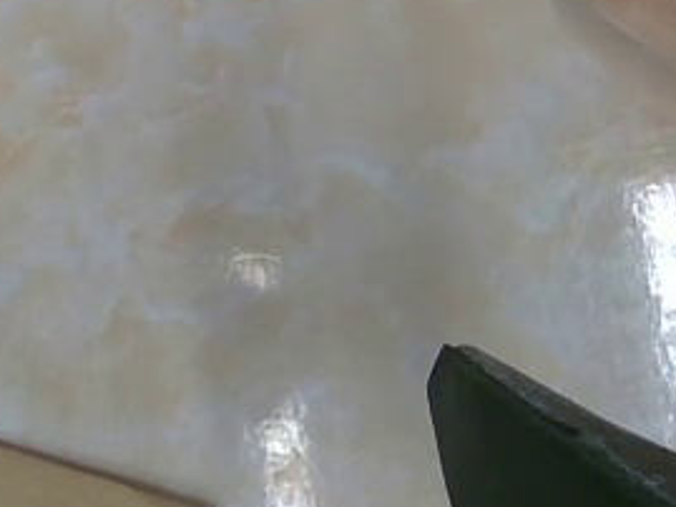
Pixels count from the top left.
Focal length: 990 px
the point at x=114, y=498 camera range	0.269 metres
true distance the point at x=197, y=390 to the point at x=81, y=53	0.100 metres
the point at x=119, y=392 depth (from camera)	0.271 metres
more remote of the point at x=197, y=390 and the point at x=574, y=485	the point at x=197, y=390
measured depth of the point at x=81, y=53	0.271 metres
